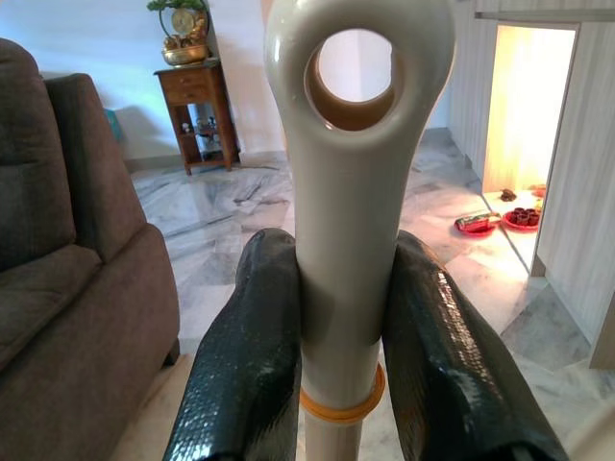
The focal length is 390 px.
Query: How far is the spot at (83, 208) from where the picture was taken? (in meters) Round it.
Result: 0.81m.
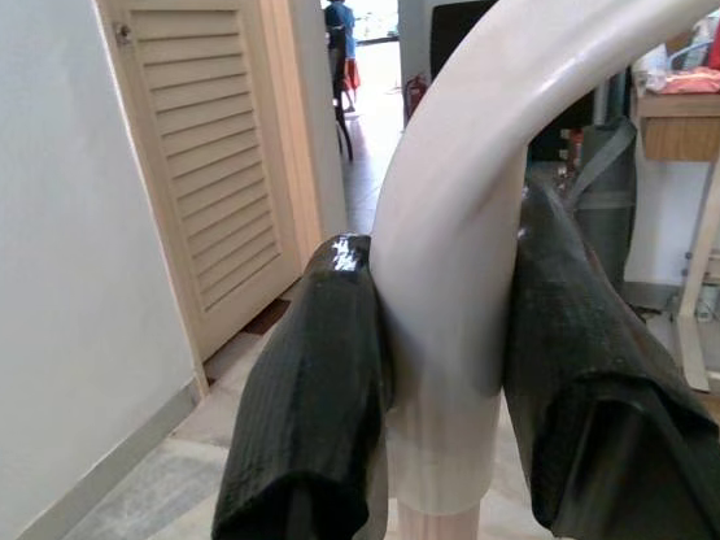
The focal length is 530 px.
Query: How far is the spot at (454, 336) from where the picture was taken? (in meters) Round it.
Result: 0.07m.
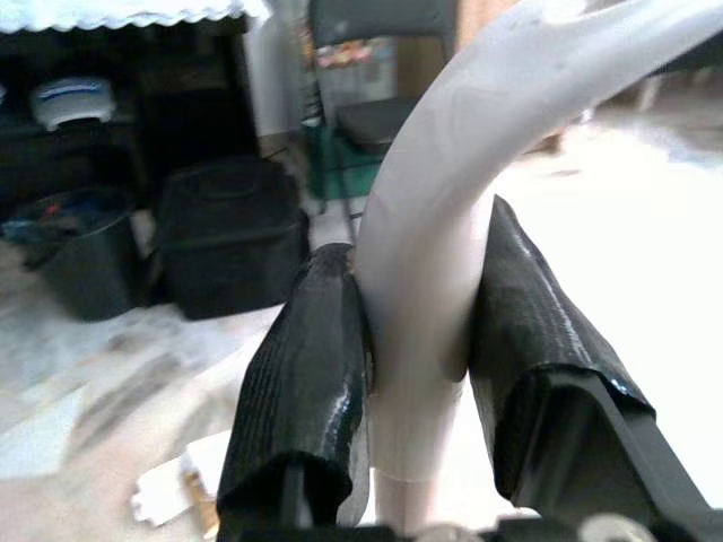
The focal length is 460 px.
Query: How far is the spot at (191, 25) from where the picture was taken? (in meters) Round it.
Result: 1.16m.
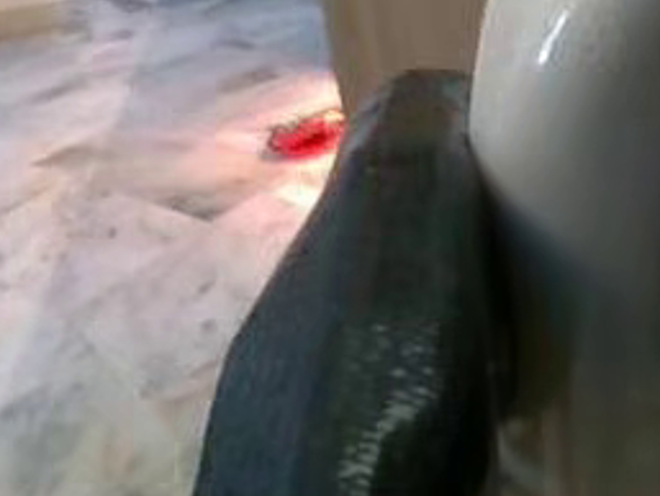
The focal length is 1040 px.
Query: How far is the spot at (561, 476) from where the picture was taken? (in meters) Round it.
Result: 0.09m.
